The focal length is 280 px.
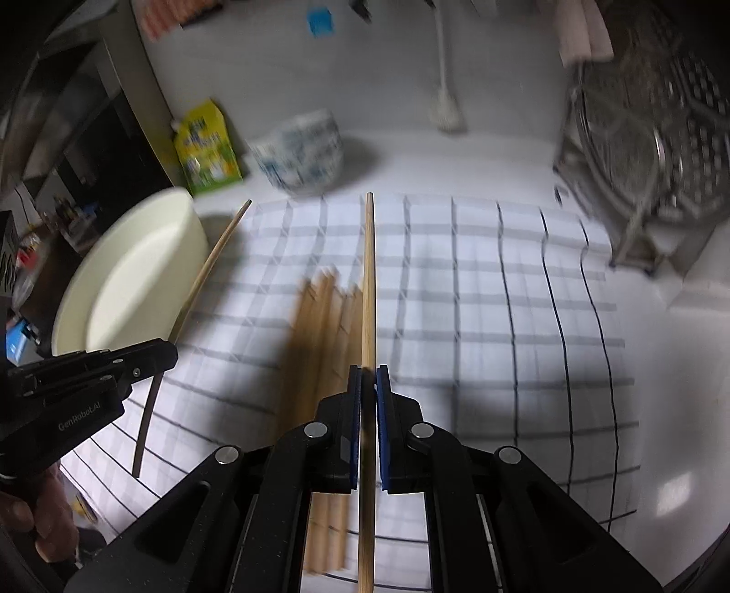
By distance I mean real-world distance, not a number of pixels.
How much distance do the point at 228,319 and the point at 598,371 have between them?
341mm

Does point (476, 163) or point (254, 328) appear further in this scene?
point (476, 163)

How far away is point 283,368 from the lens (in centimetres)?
21.8

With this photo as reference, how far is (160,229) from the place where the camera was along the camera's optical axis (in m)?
0.35

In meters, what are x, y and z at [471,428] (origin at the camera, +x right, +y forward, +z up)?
(0.072, 0.172, -0.081)

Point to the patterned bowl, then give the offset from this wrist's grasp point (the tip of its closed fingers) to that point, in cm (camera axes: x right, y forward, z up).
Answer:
(301,155), offset (-7.6, 15.5, 21.6)

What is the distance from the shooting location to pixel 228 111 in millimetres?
345

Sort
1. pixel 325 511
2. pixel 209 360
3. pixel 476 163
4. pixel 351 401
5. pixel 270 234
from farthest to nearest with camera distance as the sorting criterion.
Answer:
pixel 476 163
pixel 270 234
pixel 209 360
pixel 325 511
pixel 351 401

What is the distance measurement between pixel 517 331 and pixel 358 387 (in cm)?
15.9

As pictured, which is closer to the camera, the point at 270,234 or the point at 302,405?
the point at 302,405

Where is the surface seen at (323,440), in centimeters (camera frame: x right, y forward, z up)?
(-1.2, 7.2, -3.6)

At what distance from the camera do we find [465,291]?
9.19 inches

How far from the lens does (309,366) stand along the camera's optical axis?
0.706 feet

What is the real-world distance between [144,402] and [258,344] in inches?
6.09

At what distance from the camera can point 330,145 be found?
29.5 centimetres

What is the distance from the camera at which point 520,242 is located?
0.786 feet

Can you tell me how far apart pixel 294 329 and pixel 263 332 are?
0.103 ft

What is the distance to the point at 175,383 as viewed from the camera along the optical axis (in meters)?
0.22
